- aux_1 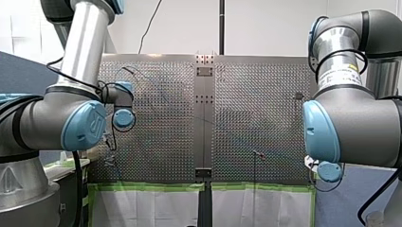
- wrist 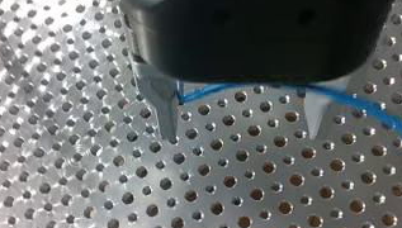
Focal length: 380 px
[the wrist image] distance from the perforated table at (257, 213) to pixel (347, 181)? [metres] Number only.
0.062
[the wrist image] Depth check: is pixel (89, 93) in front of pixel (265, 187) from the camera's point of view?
nope
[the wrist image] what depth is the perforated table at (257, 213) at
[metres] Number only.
0.251
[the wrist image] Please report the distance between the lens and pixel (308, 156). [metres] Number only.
0.263
